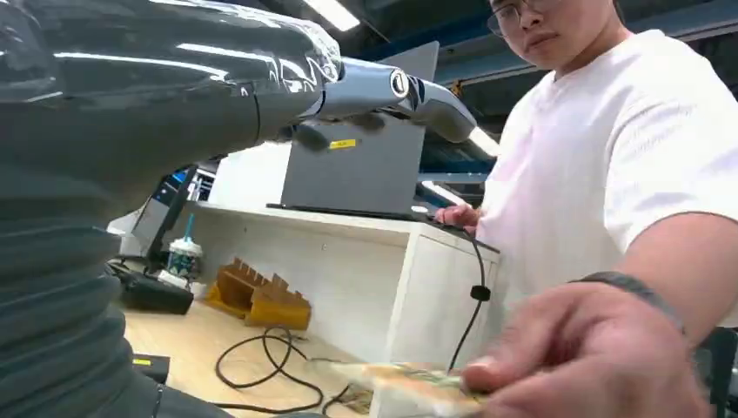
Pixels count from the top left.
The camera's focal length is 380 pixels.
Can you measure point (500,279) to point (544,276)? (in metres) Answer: 0.070m.
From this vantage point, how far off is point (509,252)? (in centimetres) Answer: 62.4cm.
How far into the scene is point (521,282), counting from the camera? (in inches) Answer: 23.8in.
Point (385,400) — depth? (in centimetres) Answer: 45.0cm.
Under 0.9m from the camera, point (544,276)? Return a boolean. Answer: True
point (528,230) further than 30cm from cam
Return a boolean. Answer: True
